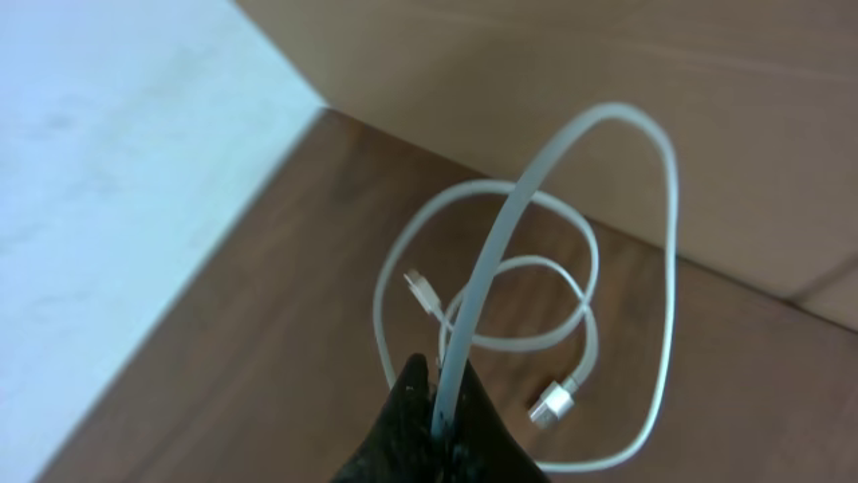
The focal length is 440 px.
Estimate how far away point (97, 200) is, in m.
0.34
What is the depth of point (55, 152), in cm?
30.4
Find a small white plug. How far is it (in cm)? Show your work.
Pixel: (555, 403)
Opposite edges: (536, 423), (566, 389)
Apparent span = √((566 − 536)² + (423 − 389)²) = 45 px
Physical span ≈ 2.8 cm
Distance from the camera = focal length × physical span ÷ apparent span = 440 × 2.8 ÷ 45 = 27.4 cm
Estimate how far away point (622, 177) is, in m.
0.23
